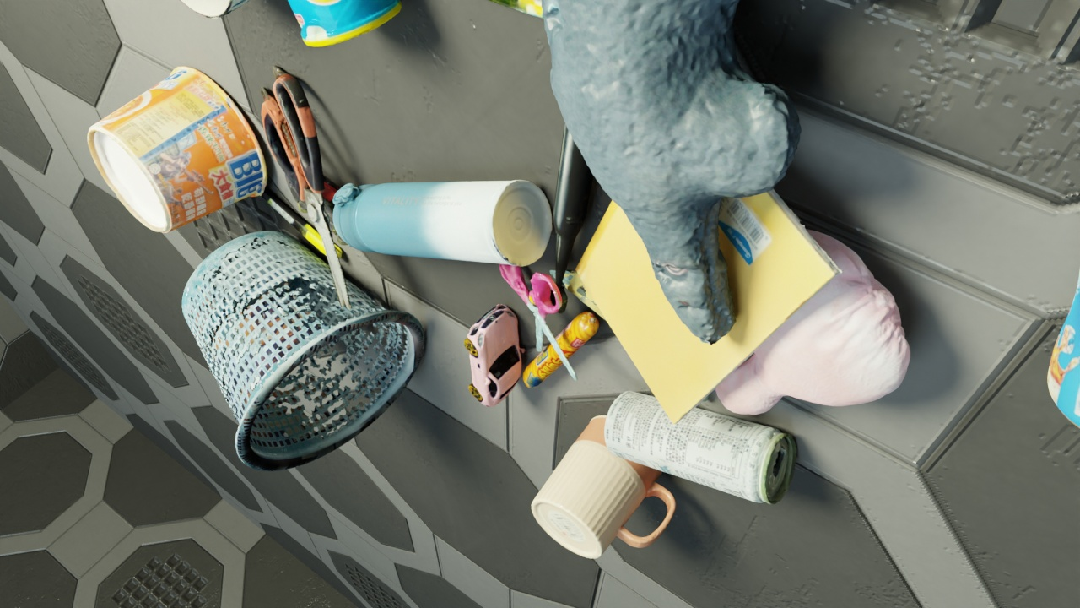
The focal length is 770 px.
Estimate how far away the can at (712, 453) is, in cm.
62.4
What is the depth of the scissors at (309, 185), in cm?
72.1
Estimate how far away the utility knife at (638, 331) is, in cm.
61.8
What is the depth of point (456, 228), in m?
0.603
